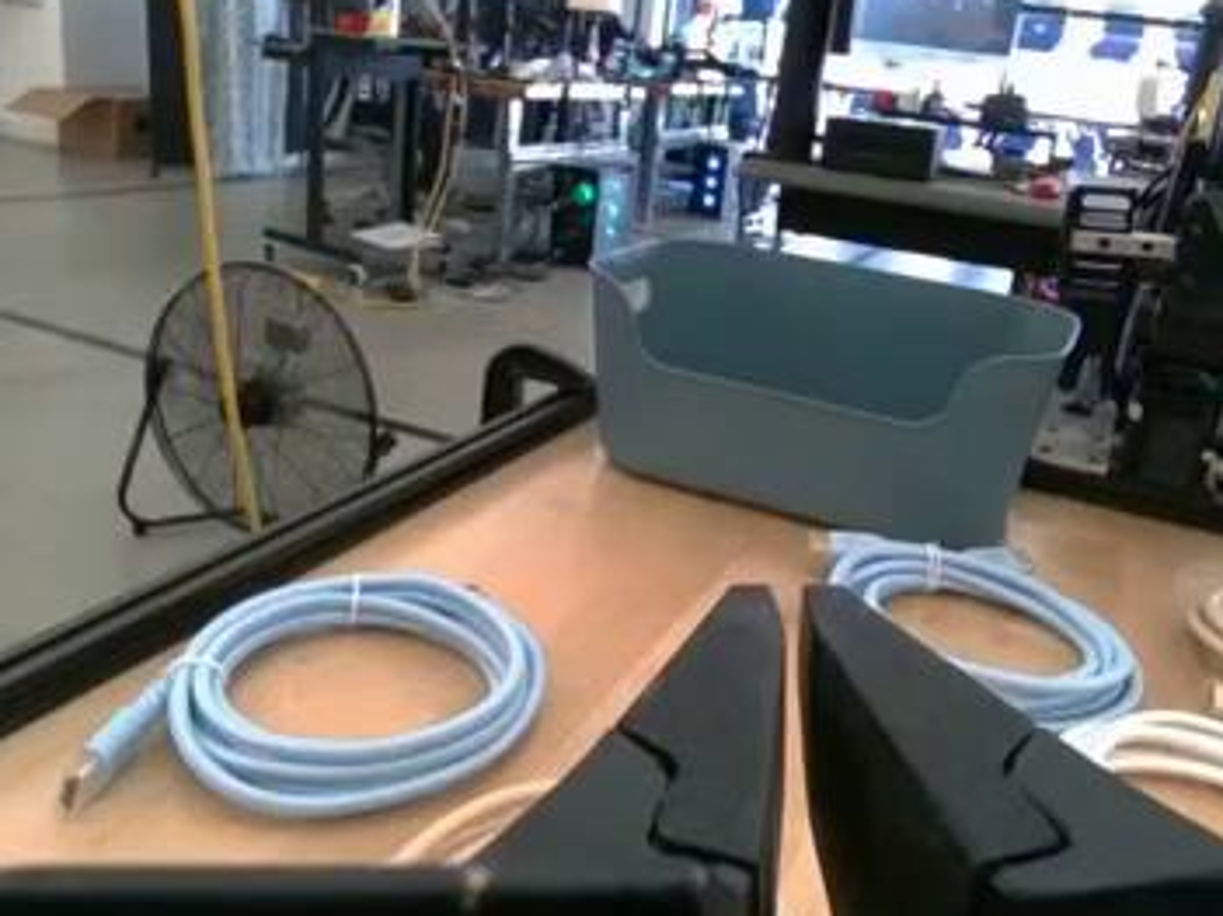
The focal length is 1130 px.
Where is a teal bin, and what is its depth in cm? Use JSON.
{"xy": [820, 419], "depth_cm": 60.2}
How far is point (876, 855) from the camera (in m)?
0.079
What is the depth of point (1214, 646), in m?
0.518
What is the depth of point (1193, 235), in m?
0.536
